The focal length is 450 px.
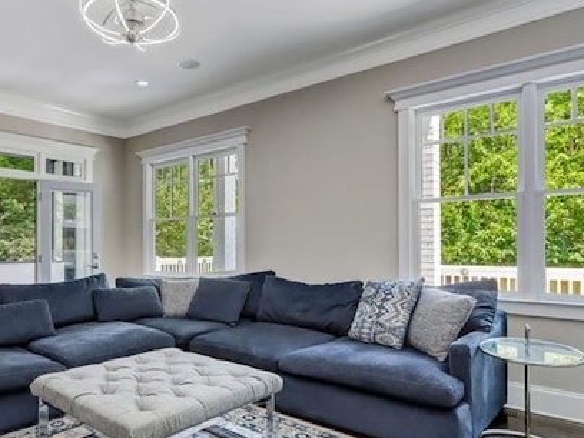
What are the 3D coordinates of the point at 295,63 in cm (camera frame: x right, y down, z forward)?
(1, -146, 440)

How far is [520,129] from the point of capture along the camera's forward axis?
140 inches

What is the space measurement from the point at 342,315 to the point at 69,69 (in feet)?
11.3

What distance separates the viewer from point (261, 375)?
93.9 inches

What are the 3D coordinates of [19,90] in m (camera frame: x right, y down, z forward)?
(-3.01, -1.42, 4.69)

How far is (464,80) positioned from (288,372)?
2.55 meters

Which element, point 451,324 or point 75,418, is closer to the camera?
point 75,418

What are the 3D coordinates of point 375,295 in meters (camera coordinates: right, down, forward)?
(0.60, 0.57, 3.35)

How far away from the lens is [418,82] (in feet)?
12.8

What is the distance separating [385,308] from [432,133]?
5.31 feet

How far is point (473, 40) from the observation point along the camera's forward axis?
3.69m

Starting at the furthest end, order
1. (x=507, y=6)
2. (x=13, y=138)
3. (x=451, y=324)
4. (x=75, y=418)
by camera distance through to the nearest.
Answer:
(x=13, y=138) > (x=507, y=6) > (x=451, y=324) > (x=75, y=418)

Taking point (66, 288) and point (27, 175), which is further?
point (27, 175)

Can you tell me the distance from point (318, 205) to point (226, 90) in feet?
5.68

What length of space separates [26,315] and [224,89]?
3.10 metres

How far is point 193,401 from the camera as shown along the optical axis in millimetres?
1976

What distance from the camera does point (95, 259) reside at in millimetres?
5744

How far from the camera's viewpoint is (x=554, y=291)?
11.1ft

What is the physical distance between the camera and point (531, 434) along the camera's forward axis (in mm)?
2903

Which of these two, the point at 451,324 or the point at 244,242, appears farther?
the point at 244,242

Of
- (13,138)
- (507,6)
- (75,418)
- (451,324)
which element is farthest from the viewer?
(13,138)

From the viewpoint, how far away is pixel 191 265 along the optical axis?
5.47 meters

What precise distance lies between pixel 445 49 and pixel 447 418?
2770mm
